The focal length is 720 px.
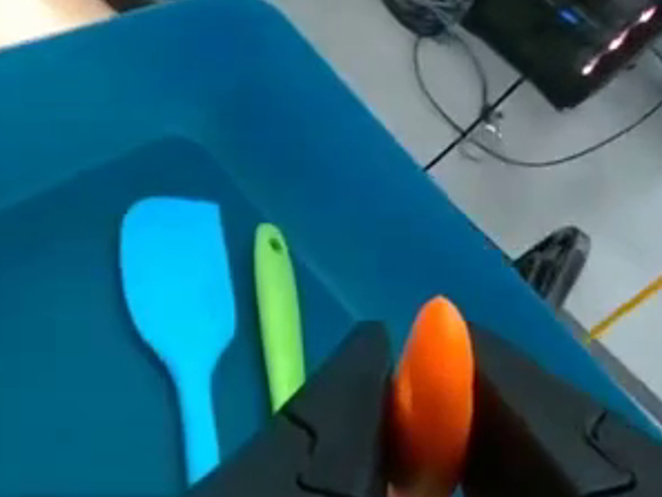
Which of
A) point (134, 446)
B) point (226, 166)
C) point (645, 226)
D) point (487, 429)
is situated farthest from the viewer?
point (645, 226)

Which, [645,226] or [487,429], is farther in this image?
[645,226]

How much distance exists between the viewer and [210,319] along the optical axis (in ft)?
0.800

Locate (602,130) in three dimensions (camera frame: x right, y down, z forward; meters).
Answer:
(0.910, -0.397, 2.384)

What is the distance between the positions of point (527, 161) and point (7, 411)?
1985mm

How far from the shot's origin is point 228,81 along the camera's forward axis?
271 mm

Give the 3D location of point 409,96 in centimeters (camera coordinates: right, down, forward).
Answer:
(20.9, -40.6, 191.7)

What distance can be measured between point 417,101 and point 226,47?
5.619ft

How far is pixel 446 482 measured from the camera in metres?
0.085

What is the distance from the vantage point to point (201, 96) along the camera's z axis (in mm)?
272

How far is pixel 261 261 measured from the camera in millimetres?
259

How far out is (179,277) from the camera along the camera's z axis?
0.246 metres

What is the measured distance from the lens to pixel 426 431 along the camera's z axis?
81mm

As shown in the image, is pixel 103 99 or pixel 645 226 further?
pixel 645 226

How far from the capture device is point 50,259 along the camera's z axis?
229 millimetres

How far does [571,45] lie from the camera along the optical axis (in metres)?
2.254

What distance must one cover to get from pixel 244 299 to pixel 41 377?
0.073m

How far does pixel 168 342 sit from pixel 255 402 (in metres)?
0.035

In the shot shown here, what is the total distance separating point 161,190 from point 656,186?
2.431m

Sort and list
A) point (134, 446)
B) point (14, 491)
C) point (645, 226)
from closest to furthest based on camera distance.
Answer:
point (14, 491) → point (134, 446) → point (645, 226)

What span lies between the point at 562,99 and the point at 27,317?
2.349 metres

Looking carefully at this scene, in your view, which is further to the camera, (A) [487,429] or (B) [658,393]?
(B) [658,393]

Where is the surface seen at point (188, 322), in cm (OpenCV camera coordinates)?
(-4.7, 2.4, 24.0)
